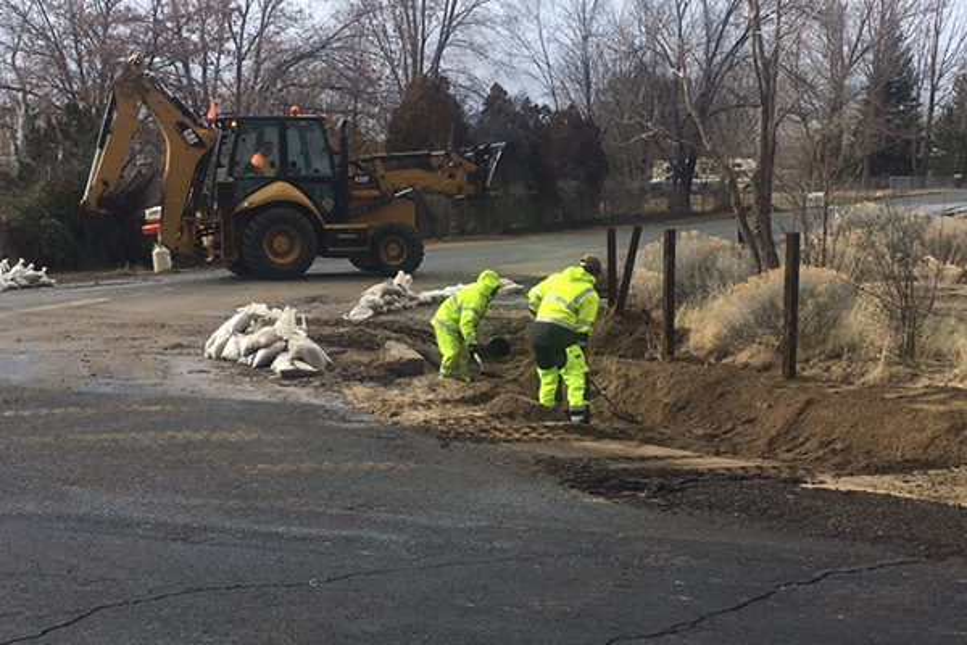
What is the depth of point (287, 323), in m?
10.977
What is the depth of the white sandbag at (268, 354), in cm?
1058.6
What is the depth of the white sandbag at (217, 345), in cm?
1124.2
